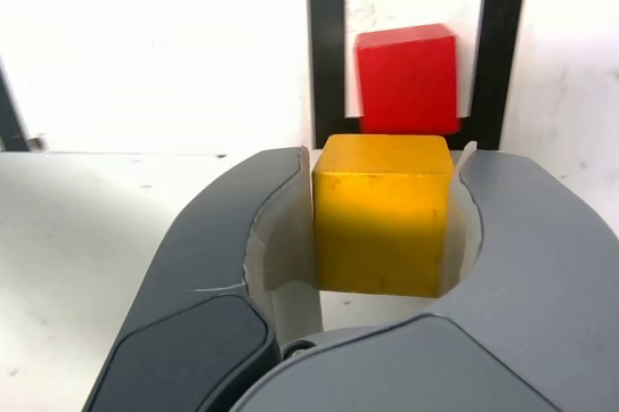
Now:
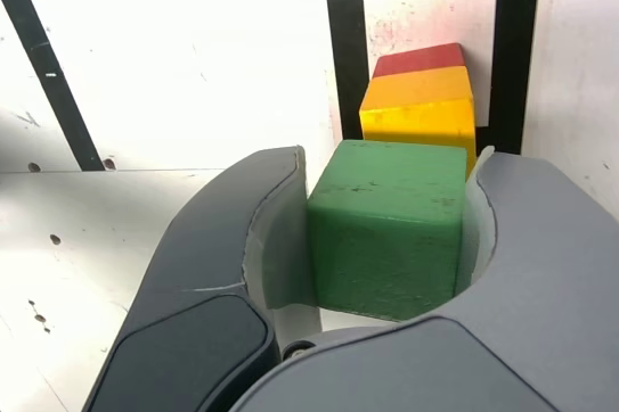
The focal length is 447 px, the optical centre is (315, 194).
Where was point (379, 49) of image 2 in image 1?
[358, 25]
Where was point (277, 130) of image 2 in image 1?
[240, 111]
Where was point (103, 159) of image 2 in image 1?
[28, 138]
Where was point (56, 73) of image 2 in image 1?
out of view
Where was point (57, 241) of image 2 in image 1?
out of view
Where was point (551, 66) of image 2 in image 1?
[535, 54]
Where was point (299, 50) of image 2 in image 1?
[271, 20]
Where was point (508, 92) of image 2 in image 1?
[491, 81]
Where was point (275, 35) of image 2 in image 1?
[245, 2]
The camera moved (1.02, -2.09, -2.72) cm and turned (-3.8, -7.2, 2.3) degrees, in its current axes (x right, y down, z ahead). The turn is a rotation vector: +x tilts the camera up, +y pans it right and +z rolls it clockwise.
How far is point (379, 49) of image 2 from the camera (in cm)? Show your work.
In image 1: (358, 25)
Lens distortion: small
Corrected for the turn = (358, 25) rotated by (3.8, 7.2, -2.3) degrees = (410, -16)
Disparity in y = -16 − 49 = -65 px
Pixels from centre = -16 − 194 = -210 px
Depth = (focal length × move down − pixels from centre × move ahead) / disparity = (447 × (-2.09) − (-210) × (-2.72)) / (-65) = (-934.23 − 571.2) / (-65) = -1505.43 / (-65) = 23.2 cm
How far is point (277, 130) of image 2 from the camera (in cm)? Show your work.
In image 1: (240, 111)
Lens distortion: small
Corrected for the turn = (240, 111) rotated by (3.8, 7.2, -2.3) degrees = (292, 83)
Disparity in y = 83 − 130 = -47 px
Pixels from centre = 83 − 194 = -111 px
Depth = (focal length × move down − pixels from centre × move ahead) / disparity = (447 × (-2.09) − (-111) × (-2.72)) / (-47) = (-934.23 − 301.92) / (-47) = -1236.15 / (-47) = 26.3 cm
